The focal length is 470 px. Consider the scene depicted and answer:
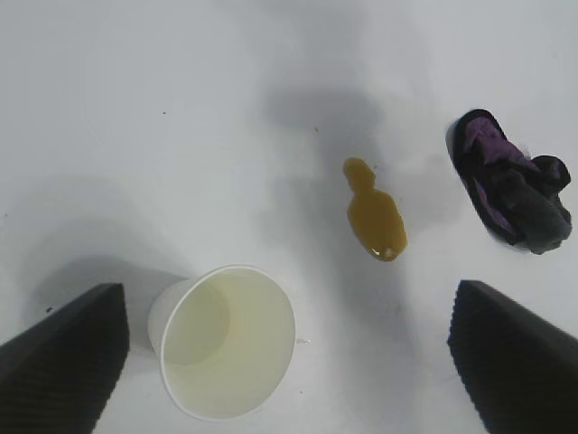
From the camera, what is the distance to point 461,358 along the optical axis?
0.119m

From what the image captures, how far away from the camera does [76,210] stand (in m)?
0.272

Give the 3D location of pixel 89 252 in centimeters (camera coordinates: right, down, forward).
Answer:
(-11.9, 2.8, 27.3)

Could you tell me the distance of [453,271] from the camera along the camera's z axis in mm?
412

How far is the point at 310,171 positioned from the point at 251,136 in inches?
2.07

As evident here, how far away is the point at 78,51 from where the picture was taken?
0.282 meters

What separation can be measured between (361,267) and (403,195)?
0.073m

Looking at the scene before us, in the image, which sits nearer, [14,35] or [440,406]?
[14,35]

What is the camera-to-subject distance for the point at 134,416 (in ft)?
0.901

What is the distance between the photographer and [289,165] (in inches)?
13.54

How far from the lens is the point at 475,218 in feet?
1.408

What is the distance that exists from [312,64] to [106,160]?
0.171m

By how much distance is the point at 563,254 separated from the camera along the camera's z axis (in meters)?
0.483

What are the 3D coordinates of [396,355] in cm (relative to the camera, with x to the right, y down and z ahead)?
(8.1, 12.1, 37.4)

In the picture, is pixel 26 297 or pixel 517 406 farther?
pixel 26 297

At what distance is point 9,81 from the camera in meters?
0.263

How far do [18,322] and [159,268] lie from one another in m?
0.078

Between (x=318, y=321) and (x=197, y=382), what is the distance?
10.6cm

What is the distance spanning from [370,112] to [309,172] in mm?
80

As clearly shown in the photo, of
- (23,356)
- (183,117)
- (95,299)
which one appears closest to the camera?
(23,356)

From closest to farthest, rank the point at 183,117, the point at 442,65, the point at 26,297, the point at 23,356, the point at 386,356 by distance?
the point at 23,356 → the point at 26,297 → the point at 183,117 → the point at 386,356 → the point at 442,65

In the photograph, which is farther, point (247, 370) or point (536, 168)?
point (536, 168)

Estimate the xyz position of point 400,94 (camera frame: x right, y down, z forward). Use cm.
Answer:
(9.1, -9.4, 40.2)
